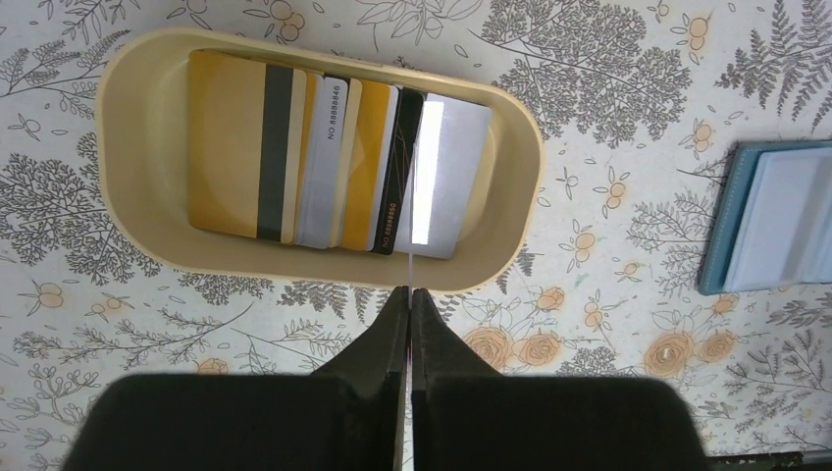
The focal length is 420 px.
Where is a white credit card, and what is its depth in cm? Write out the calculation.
Position in the image: (331, 102)
Edges: (312, 246), (333, 78)
Apparent size = √((333 − 312)² + (246 − 78)²) = 169 px
Actual size ≈ 8.4 cm
Depth = focal length × actual size ÷ apparent size = 420 × 8.4 ÷ 169 = 20.9 cm
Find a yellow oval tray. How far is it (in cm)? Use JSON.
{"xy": [142, 87], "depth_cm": 17.7}
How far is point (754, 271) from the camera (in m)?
0.28
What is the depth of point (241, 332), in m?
0.25
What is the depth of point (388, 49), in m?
0.21
